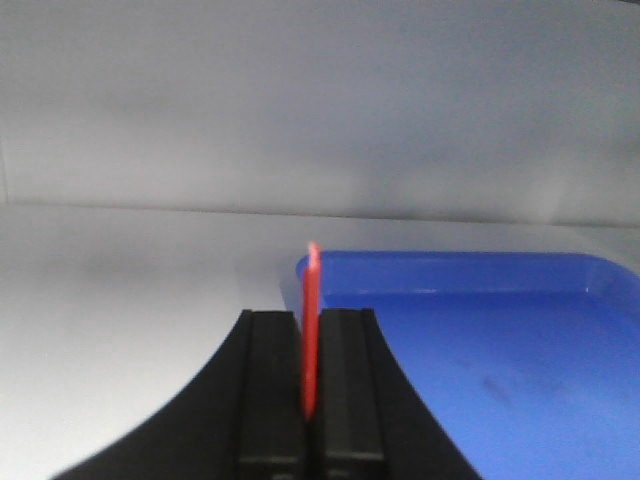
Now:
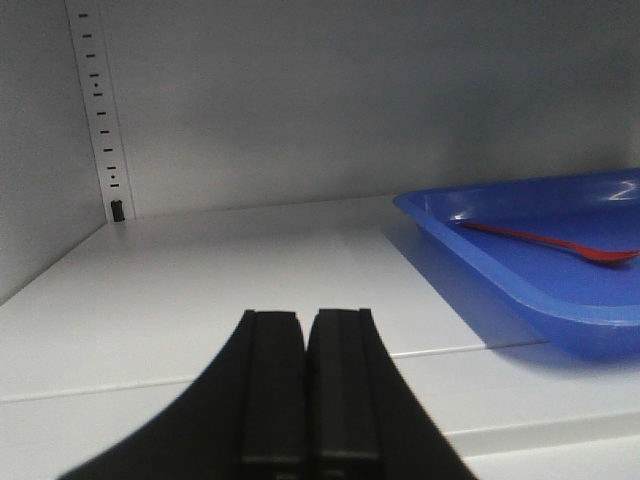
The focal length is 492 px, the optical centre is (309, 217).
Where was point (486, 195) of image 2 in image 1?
[388, 266]
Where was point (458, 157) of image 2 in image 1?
[372, 186]
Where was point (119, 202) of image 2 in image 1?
out of view
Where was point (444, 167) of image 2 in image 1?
[357, 194]
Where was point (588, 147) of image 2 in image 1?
[493, 195]
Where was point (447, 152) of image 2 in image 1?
[362, 180]
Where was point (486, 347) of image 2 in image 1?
out of view
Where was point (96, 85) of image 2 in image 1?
out of view
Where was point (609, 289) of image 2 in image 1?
[473, 438]
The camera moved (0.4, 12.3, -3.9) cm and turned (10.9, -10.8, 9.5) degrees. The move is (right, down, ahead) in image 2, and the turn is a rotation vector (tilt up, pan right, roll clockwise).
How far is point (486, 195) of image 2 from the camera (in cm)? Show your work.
Same point in image 1: (388, 266)
Lens distortion: small
With the camera's turn undone = (388, 266) rotated by (-10.9, 10.8, -9.5) degrees = (508, 345)
Disparity in y = 345 − 195 = 150 px
Pixels from centre = 345 − 217 = 128 px
Depth = (focal length × move down − pixels from centre × move ahead) / disparity = (492 × 12.3 − 128 × (-3.9)) / 150 = (6051.6 − (-499.2)) / 150 = 6550.8 / 150 = 43.7 cm
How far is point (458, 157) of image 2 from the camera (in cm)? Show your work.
Same point in image 1: (372, 186)
Lens distortion: small
With the camera's turn undone = (372, 186) rotated by (-10.9, 10.8, -9.5) degrees = (472, 262)
Disparity in y = 262 − 157 = 105 px
Pixels from centre = 262 − 217 = 45 px
Depth = (focal length × move down − pixels from centre × move ahead) / disparity = (492 × 12.3 − 45 × (-3.9)) / 105 = (6051.6 − (-175.5)) / 105 = 6227.1 / 105 = 59.3 cm
